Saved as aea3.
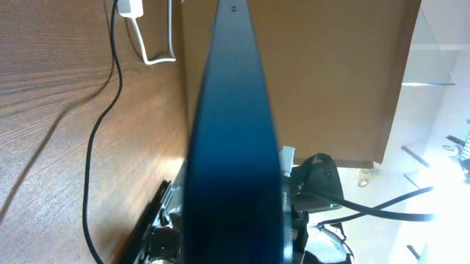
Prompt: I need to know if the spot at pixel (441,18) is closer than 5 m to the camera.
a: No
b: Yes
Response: b

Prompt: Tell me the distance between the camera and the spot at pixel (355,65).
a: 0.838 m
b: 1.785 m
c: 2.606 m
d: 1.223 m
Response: a

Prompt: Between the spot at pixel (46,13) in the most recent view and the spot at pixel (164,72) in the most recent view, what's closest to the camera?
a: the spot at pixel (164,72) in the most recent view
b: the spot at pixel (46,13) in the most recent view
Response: b

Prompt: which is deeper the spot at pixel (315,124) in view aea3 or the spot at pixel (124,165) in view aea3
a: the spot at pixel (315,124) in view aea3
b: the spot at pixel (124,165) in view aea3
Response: a

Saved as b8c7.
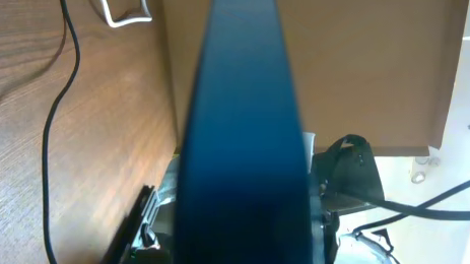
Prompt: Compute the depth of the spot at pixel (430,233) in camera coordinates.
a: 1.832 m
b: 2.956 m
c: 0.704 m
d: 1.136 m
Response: b

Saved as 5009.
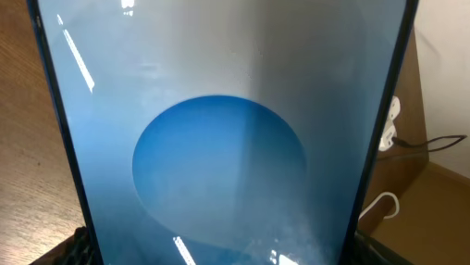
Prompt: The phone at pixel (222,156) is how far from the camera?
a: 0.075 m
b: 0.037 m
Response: a

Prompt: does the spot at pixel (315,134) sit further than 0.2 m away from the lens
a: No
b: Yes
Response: a

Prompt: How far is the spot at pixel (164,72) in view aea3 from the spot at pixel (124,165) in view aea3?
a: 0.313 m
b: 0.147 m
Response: a

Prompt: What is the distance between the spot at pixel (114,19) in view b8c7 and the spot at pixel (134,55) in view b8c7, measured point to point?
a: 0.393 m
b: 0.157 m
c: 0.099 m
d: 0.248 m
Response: c

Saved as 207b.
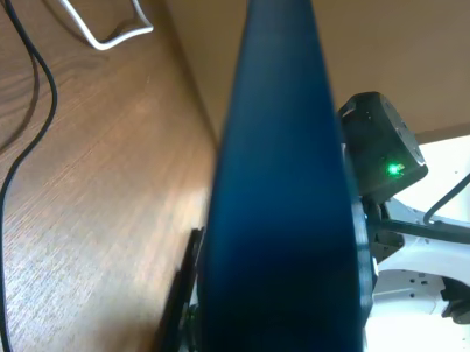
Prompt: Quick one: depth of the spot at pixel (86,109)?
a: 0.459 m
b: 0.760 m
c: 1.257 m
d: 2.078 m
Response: a

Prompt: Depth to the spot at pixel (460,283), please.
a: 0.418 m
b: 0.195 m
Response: a

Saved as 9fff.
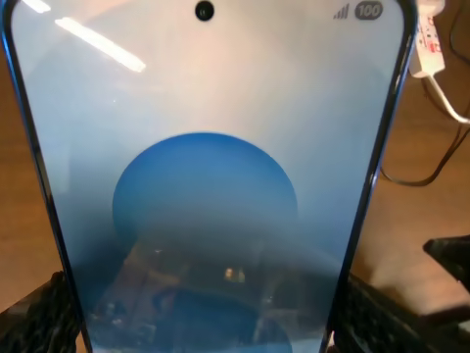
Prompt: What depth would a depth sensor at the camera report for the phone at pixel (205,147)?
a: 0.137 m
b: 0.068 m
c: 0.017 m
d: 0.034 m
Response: b

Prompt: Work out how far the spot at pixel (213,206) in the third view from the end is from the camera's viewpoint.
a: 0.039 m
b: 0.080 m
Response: b

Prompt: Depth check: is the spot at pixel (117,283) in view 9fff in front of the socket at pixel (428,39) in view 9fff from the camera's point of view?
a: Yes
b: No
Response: a

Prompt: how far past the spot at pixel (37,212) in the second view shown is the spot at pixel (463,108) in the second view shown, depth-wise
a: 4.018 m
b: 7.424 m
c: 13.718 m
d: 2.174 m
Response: d

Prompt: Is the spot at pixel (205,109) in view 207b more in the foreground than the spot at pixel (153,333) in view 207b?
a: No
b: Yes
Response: a

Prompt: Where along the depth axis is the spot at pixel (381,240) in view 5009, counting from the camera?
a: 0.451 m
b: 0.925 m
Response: b

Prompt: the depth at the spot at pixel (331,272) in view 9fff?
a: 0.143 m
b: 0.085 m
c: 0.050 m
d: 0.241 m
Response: b

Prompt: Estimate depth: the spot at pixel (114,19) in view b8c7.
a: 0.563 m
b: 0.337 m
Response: a

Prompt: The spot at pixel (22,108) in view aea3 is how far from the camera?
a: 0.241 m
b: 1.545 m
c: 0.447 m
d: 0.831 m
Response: a

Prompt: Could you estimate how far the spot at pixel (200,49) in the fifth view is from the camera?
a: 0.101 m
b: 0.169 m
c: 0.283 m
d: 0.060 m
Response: d

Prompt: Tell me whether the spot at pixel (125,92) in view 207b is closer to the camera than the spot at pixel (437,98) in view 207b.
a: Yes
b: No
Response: a

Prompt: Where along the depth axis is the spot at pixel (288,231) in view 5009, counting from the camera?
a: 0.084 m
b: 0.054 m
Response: a

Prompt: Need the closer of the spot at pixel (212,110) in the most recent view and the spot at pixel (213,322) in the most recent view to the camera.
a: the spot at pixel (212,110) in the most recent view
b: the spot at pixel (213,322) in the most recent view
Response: a

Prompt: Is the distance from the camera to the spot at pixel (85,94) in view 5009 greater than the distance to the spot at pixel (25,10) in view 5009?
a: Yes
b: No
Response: b

